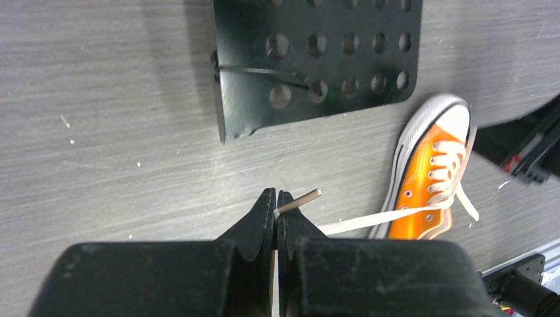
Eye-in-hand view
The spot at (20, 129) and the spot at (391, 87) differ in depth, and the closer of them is the spot at (20, 129).
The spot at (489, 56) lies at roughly 394 mm from the camera.
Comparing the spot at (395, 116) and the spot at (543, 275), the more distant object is the spot at (543, 275).
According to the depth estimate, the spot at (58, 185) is 247 mm from the camera.
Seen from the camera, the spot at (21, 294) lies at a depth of 255 mm.
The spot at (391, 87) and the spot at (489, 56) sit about 185 mm from each other.
